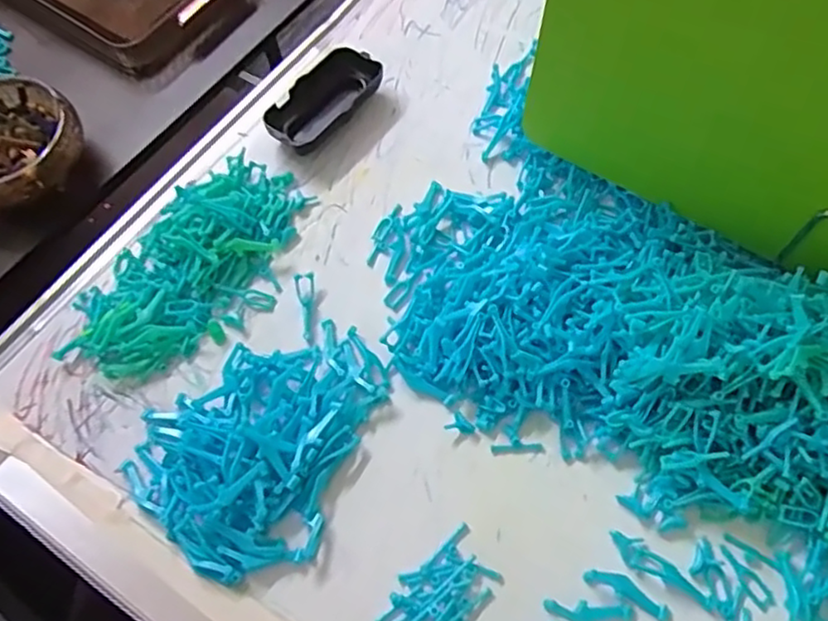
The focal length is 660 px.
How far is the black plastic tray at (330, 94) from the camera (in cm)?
55.3
